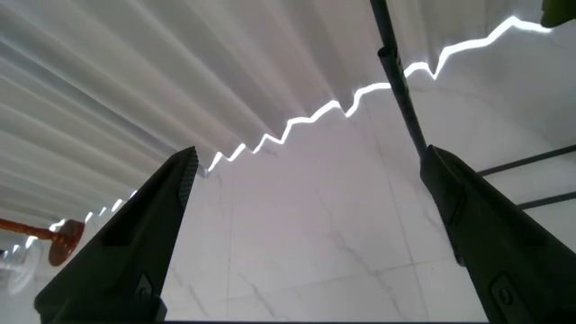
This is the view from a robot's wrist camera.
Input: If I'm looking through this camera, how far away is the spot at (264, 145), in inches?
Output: 64.8
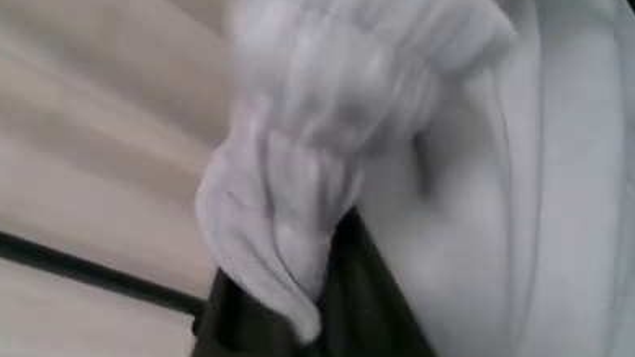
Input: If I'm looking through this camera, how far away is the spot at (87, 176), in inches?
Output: 42.0
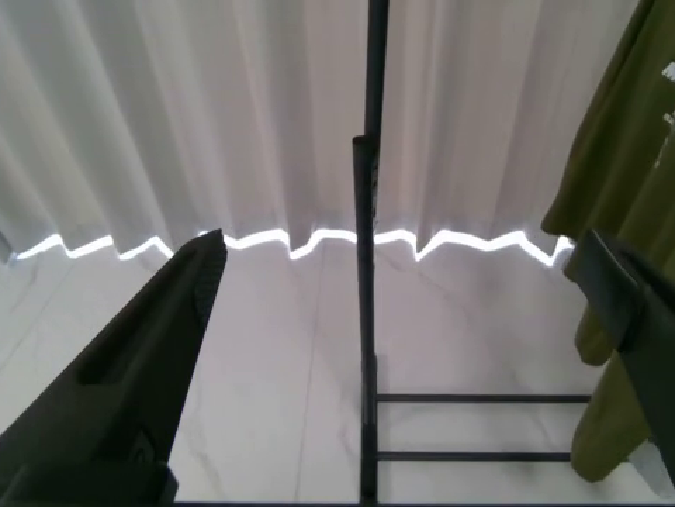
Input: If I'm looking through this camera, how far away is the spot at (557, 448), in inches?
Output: 39.5
